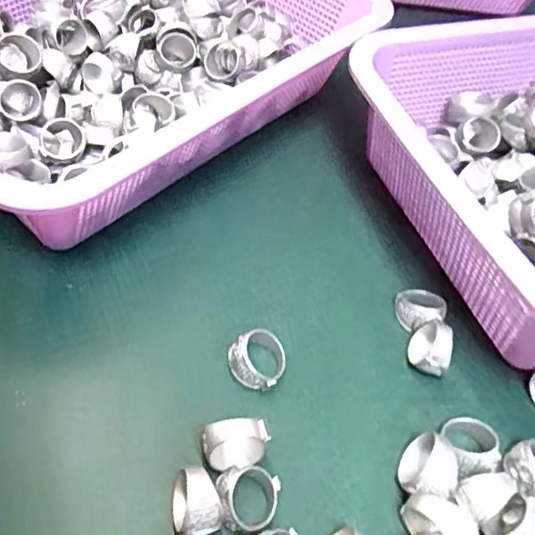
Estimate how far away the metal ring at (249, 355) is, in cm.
28.0
